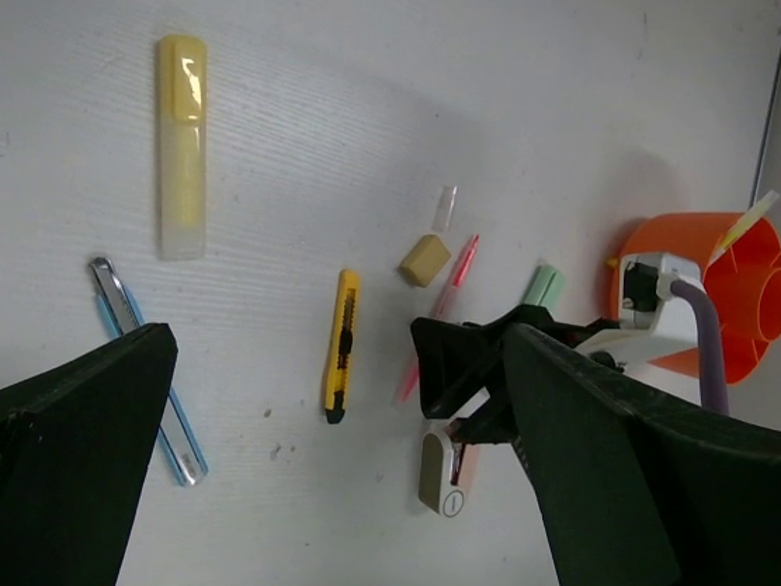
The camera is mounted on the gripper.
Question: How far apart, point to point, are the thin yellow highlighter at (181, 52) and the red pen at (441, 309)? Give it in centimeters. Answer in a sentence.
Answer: In the real scene, the thin yellow highlighter at (181, 52) and the red pen at (441, 309) are separated by 24.3 cm, point to point.

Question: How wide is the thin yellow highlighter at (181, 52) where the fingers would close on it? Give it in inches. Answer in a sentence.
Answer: Measured across, the thin yellow highlighter at (181, 52) comes to 0.9 in.

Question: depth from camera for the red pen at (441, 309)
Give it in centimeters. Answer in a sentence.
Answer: The distance between the lens and the red pen at (441, 309) is 40.9 cm.

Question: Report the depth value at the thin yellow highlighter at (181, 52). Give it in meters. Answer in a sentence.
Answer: In this image, the depth of the thin yellow highlighter at (181, 52) is roughly 0.285 m.

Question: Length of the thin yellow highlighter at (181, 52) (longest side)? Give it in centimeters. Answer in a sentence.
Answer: The maximum extent of the thin yellow highlighter at (181, 52) is roughly 11.8 cm.

